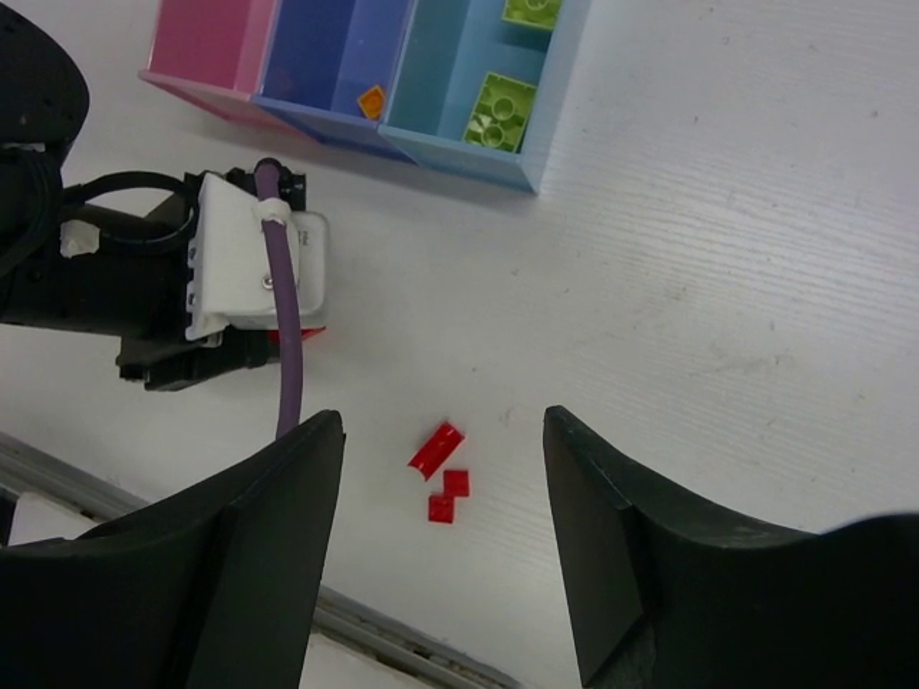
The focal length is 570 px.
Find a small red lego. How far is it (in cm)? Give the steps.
Location: (445, 441)
Opposite edges: (419, 470), (456, 428)
Apparent size = √((456 - 419)² + (470 - 428)²) = 56 px
Physical size ≈ 3.4 cm
Depth = focal length × physical size / apparent size = 570 × 3.4 / 56 = 34.6 cm
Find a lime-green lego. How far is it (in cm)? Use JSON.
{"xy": [503, 111], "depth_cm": 32.0}
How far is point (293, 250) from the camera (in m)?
0.208
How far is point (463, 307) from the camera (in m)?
0.350
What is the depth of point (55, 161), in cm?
18.1
